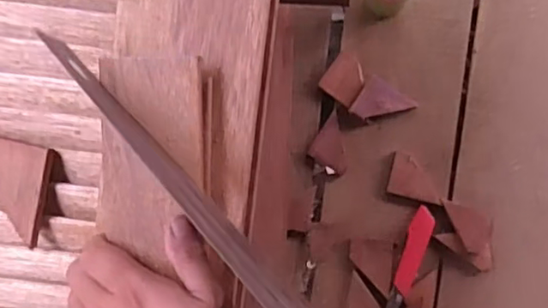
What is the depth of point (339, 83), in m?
0.901
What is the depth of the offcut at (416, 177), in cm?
91.7
